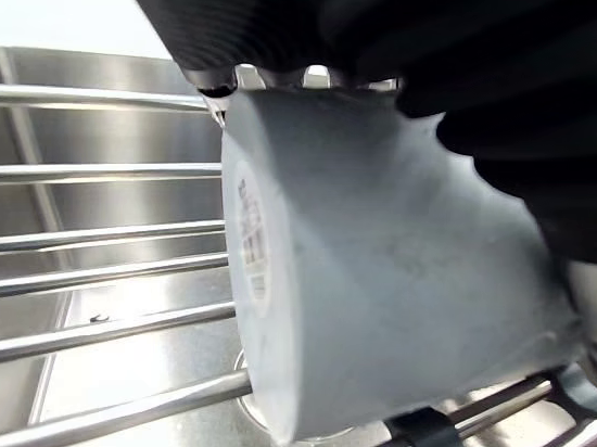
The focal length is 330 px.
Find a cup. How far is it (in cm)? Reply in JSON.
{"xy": [380, 283], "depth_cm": 6.7}
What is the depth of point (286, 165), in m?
0.07
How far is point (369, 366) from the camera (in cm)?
6.5
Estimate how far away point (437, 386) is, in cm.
6.9
